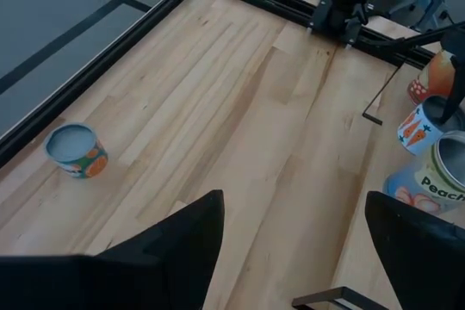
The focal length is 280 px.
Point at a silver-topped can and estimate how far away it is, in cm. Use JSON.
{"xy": [455, 175], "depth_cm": 26.2}
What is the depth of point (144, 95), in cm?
52.6
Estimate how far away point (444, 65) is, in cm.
37.5
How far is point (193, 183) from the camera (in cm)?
46.0
